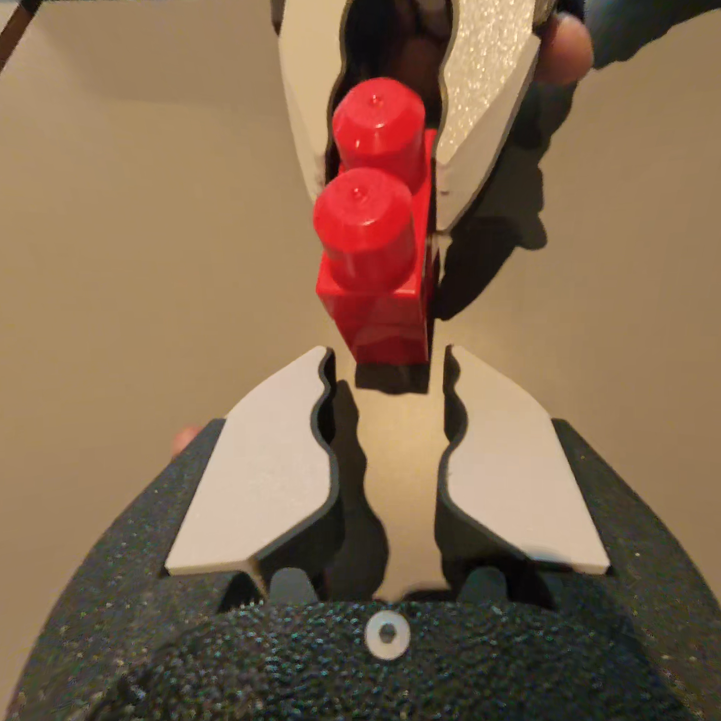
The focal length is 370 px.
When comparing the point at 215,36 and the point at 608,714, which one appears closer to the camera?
the point at 608,714

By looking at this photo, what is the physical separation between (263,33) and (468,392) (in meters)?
0.288

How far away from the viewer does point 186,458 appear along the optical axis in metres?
0.083

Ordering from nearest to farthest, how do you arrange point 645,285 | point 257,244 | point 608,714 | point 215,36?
point 608,714, point 645,285, point 257,244, point 215,36

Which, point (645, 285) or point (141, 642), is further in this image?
point (645, 285)

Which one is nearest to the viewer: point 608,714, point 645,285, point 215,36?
point 608,714

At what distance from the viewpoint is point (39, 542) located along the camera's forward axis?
0.160 meters

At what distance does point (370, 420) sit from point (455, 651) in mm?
111

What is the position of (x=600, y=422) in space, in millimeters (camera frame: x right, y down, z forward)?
(95, 25, 136)

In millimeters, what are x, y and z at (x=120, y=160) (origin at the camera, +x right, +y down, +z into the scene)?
(-138, -115, 240)

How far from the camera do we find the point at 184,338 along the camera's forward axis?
0.609 feet

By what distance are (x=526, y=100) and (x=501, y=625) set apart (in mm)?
247

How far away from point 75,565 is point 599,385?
0.728 ft

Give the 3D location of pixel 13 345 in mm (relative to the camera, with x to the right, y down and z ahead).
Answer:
(-170, -6, 201)

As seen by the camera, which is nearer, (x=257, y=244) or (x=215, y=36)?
(x=257, y=244)

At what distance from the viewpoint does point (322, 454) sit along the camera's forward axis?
81 mm

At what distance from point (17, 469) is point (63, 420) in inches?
1.04

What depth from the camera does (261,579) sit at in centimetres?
6.2

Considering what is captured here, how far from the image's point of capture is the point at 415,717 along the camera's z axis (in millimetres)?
39

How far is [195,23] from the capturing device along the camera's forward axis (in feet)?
0.916

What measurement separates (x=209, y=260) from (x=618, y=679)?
0.695ft

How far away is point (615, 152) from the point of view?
18.2 centimetres

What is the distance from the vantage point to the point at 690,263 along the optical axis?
0.153 meters
